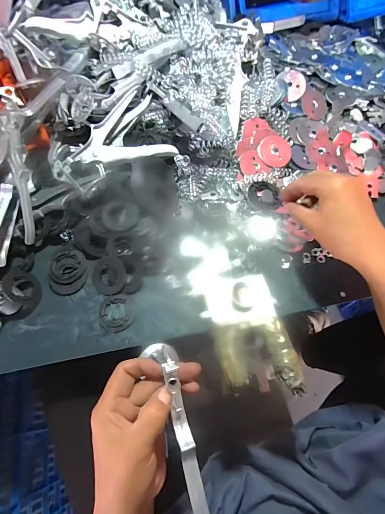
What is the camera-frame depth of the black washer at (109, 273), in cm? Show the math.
Edge pixels: (109, 256), (109, 295)
True size across the view ≈ 5.0 cm
Size in the image = 295 - 256 = 39 px
Focal length ≈ 310 px
Depth = focal length * true size / size in the image = 310 * 5.0 / 39 = 39.7 cm
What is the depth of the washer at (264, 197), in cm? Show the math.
Edge pixels: (247, 196), (279, 196)
True size across the view ≈ 4.3 cm
Size in the image = 279 - 247 = 32 px
Depth = focal length * true size / size in the image = 310 * 4.3 / 32 = 41.7 cm
